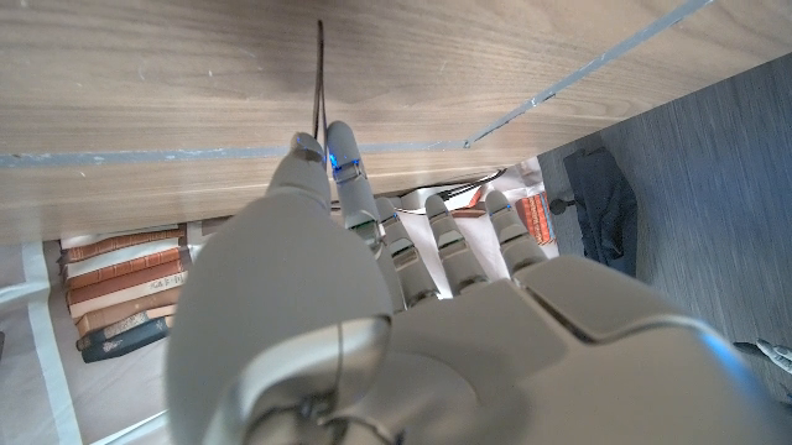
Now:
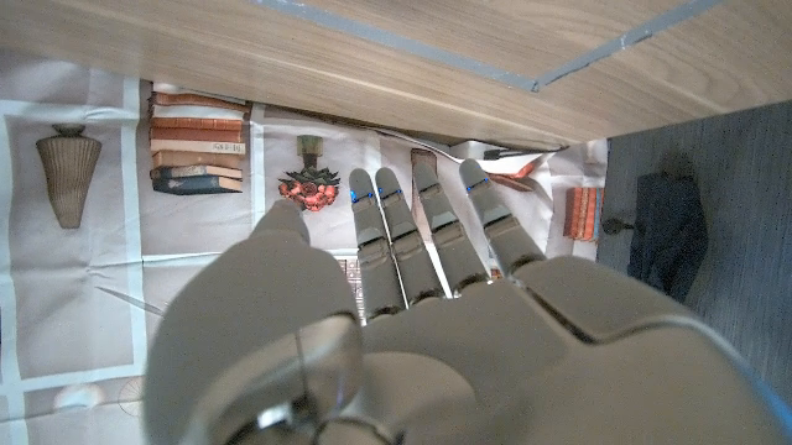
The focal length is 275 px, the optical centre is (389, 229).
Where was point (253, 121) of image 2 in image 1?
[191, 244]
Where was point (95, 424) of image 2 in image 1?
out of view
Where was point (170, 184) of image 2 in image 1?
[105, 348]
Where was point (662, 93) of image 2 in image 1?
[573, 121]
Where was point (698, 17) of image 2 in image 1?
[588, 76]
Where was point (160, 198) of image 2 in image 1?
[95, 369]
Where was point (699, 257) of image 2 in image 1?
[634, 212]
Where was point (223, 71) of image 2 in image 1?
[145, 211]
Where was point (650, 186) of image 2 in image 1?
[575, 163]
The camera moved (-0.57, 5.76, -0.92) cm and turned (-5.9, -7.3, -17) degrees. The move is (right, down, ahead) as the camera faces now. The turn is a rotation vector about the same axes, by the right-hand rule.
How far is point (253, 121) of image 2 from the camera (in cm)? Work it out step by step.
In image 1: (191, 244)
Lens distortion: small, but non-square pixels can throw off triangulation
Depth by eye ≈ 43.4 cm
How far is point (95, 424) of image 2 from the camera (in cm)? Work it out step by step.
In image 1: out of view, so can't triangulate
Depth by eye ≈ 41.6 cm
